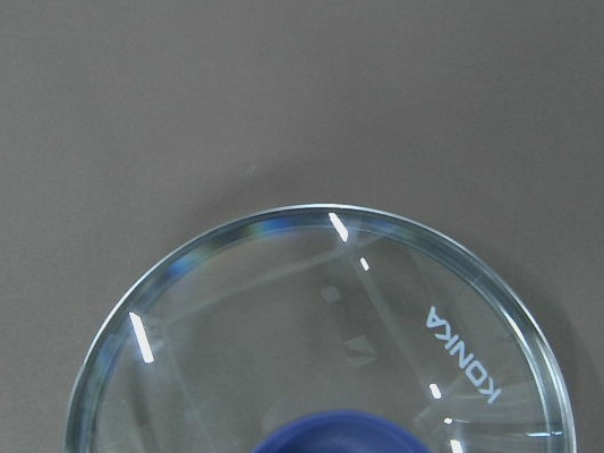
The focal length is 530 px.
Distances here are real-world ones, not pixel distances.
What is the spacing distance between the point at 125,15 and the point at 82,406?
15.6cm

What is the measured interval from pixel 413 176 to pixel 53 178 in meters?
0.15

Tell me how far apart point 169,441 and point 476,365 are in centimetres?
12.7

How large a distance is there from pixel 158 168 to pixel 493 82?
143mm

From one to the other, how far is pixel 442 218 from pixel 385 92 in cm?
5.7

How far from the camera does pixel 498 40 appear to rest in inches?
8.67

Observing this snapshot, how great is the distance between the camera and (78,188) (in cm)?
21.3

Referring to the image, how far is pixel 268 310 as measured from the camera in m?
0.21

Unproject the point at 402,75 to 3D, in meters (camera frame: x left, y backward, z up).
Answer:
(-0.042, -0.218, 0.062)

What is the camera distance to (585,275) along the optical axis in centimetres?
22.2

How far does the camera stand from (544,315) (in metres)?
0.22

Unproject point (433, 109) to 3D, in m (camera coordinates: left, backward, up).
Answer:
(-0.054, -0.219, 0.048)

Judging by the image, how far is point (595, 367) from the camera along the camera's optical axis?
8.73 inches

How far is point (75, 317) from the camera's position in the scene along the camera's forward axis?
21.3 cm

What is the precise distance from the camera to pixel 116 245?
21.3 centimetres

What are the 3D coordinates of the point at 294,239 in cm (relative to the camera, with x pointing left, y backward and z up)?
(0.3, -21.4, -0.5)

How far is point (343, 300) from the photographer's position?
0.704 feet

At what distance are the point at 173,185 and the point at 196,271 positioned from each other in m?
0.04
